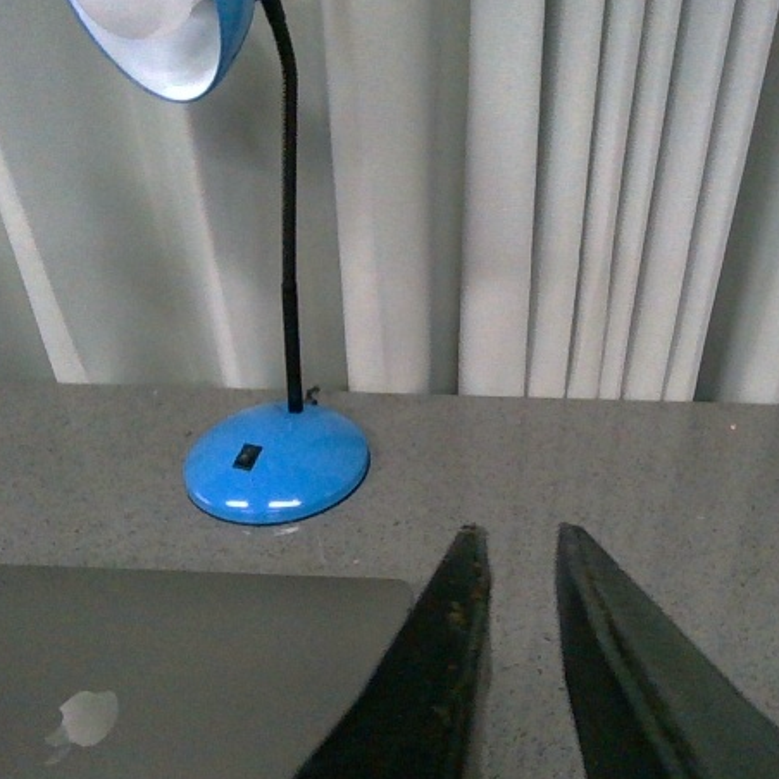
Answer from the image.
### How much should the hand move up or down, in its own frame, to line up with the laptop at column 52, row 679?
0.242 metres down

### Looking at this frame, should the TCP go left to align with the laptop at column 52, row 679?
Yes

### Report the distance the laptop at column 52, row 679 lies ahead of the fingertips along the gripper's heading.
About 0.157 metres

